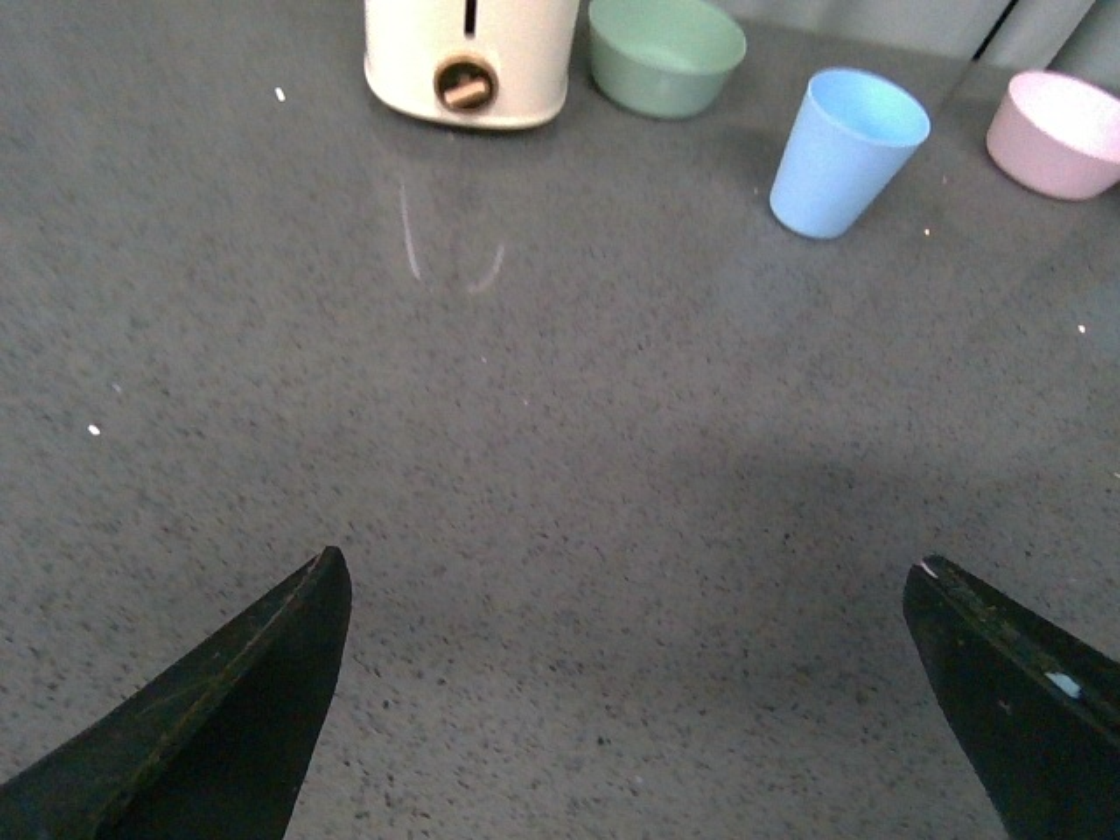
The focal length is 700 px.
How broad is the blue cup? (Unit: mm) around 66 millimeters
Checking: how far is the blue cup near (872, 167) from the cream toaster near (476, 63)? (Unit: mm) around 243 millimeters
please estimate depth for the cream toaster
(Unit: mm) around 414 millimeters
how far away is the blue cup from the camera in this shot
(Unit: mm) around 412 millimeters
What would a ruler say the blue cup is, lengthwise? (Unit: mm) around 104 millimeters
